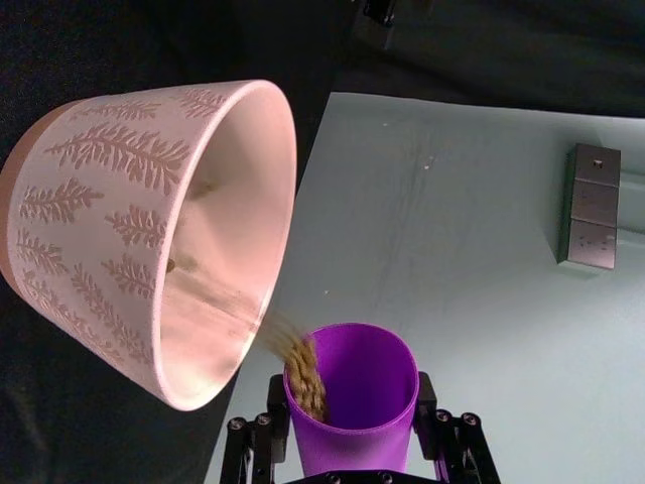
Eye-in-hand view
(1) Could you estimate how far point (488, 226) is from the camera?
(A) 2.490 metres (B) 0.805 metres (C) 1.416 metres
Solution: B
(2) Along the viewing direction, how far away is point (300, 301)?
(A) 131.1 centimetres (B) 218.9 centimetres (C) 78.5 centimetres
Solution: C
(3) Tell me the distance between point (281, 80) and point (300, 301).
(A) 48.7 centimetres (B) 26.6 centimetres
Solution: A
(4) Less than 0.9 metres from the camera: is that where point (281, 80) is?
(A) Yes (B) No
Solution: A
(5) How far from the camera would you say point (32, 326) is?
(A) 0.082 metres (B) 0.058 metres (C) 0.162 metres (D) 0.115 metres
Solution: C
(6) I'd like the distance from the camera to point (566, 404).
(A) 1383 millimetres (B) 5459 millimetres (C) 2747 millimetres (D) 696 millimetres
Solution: D
